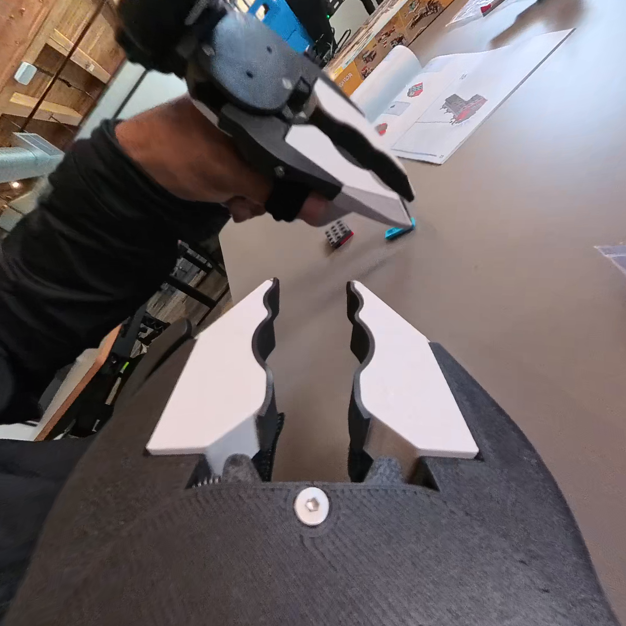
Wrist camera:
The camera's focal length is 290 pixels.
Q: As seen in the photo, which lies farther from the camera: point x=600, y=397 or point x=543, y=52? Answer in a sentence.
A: When point x=600, y=397 and point x=543, y=52 are compared by camera distance, the farther is point x=543, y=52.
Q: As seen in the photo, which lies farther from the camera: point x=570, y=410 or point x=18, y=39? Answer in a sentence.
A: When point x=570, y=410 and point x=18, y=39 are compared by camera distance, the farther is point x=18, y=39.
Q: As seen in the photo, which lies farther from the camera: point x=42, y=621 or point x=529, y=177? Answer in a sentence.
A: When point x=42, y=621 and point x=529, y=177 are compared by camera distance, the farther is point x=529, y=177.
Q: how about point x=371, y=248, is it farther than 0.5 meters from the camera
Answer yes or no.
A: No.
